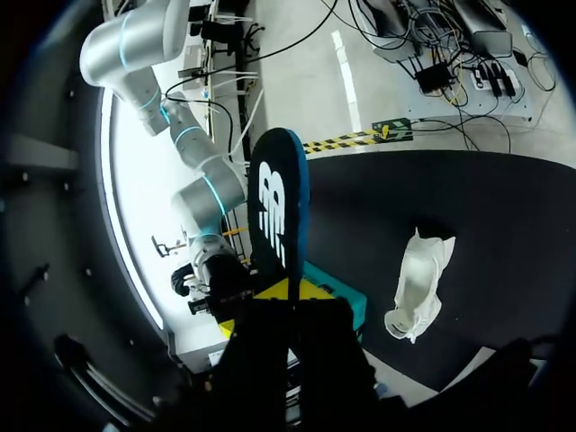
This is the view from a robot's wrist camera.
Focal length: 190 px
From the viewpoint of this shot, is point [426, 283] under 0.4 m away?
Yes
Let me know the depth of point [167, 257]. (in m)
Maybe 2.600 m.
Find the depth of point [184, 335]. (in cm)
Looks like 257.7 cm.
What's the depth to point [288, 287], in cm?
Looks like 9.7 cm.
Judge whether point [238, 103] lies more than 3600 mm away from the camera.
No
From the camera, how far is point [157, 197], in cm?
Estimated at 240.5 cm.
